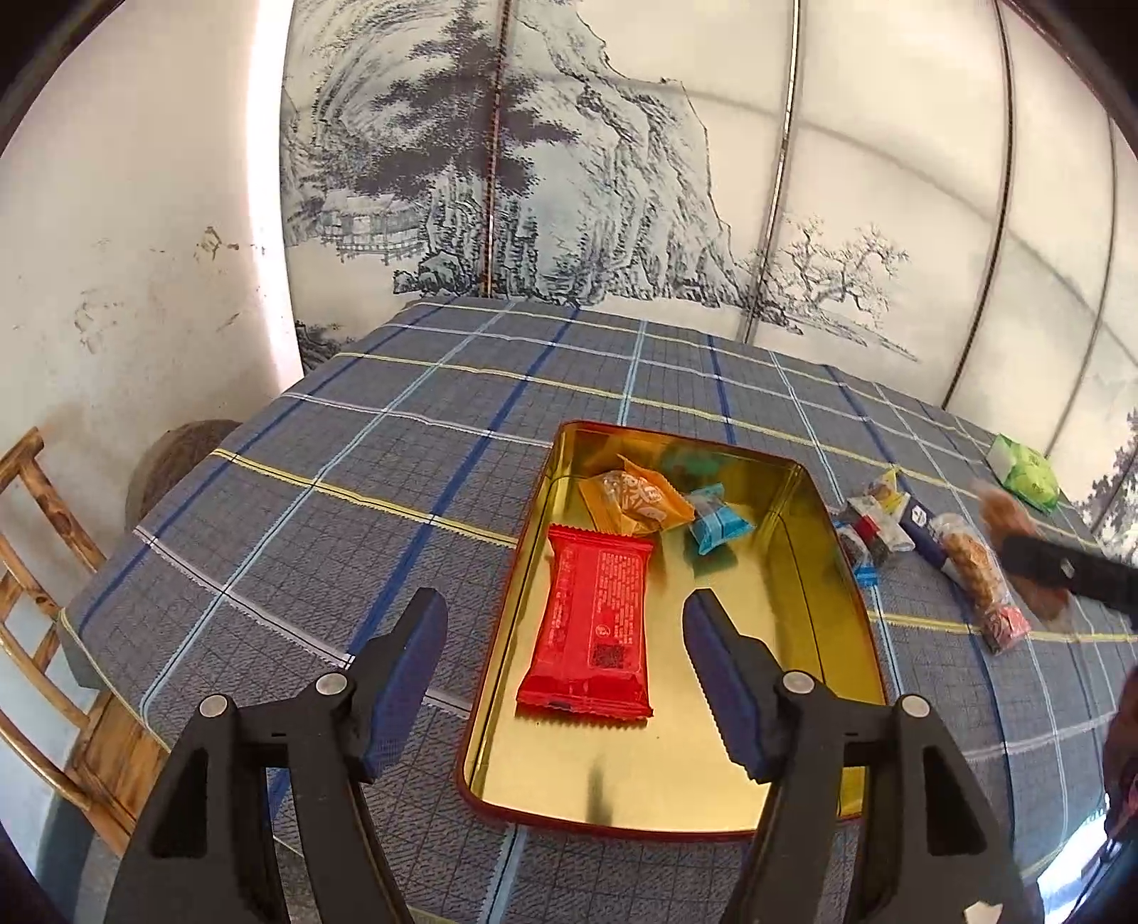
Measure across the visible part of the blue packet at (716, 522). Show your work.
Real size ≈ 3.8 cm
Edge pixels: (699, 488), (726, 541)
Apparent size = √((726 - 699)² + (541 - 488)²) = 59 px
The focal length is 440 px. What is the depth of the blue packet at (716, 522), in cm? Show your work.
Depth = focal length × real size / apparent size = 440 × 3.8 / 59 = 28.3 cm
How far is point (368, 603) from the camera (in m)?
0.217
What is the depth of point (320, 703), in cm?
6.9
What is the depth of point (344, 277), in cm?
75.7
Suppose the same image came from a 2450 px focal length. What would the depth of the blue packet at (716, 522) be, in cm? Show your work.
Depth = focal length × real size / apparent size = 2450 × 3.8 / 59 = 157.8 cm
